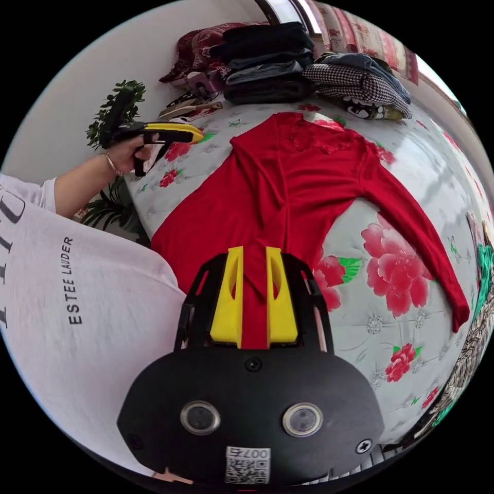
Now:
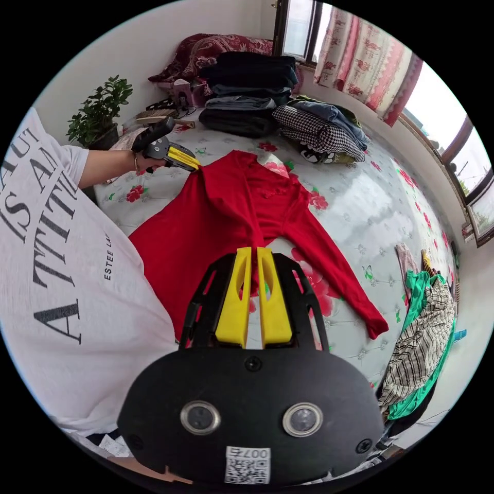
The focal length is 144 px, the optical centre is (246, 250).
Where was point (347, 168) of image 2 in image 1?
[398, 125]
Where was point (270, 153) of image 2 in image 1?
[315, 112]
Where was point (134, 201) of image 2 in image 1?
[168, 186]
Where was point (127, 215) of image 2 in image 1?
[161, 201]
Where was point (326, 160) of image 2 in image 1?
[377, 115]
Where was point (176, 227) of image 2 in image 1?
[219, 200]
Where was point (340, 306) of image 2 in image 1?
[434, 290]
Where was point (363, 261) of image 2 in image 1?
[447, 230]
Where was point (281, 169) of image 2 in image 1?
[333, 125]
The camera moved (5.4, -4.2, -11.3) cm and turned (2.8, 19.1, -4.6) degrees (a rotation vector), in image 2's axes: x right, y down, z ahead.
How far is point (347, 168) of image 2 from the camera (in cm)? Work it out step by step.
In image 1: (398, 125)
Lens distortion: too large to triangulate
Estimated depth ≈ 58.0 cm
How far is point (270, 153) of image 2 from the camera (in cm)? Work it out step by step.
In image 1: (315, 112)
Lens distortion: too large to triangulate
Estimated depth ≈ 56.0 cm
